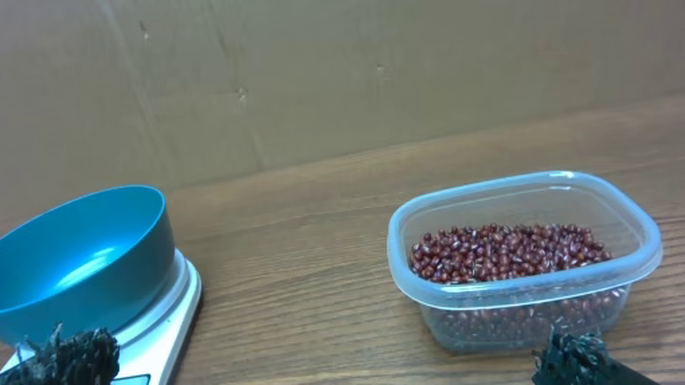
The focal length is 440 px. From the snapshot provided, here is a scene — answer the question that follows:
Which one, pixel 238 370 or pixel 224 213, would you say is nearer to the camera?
pixel 238 370

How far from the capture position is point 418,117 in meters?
0.606

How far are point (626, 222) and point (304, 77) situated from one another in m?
0.420

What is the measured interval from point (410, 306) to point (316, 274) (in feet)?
0.328

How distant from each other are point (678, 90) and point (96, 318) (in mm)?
715

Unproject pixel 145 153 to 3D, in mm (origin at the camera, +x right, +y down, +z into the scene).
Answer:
(-292, -58, 637)

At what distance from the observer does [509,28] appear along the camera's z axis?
0.551 m

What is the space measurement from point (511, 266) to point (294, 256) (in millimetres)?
216

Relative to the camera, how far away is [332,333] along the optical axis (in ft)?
1.111

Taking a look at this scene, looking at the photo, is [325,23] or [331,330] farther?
[325,23]

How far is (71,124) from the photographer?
24.34 inches

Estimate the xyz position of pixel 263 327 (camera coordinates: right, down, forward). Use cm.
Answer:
(-6.5, 11.2, 35.9)

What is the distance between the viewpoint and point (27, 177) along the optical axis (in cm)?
65.7

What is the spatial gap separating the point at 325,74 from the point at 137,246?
35.5cm

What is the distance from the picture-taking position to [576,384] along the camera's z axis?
0.085 m

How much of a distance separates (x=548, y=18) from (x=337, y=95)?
0.917 feet

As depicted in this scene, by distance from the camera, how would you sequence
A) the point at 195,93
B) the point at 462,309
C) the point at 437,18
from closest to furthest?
1. the point at 462,309
2. the point at 437,18
3. the point at 195,93

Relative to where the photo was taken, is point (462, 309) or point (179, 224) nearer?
point (462, 309)

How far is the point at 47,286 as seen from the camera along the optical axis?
39.2 centimetres

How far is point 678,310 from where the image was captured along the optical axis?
0.291 metres

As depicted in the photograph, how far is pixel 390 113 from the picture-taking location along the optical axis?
0.604 metres

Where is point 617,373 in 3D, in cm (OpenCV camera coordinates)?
(4.7, 3.1, 7.5)

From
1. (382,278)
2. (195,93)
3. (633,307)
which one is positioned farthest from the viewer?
(195,93)
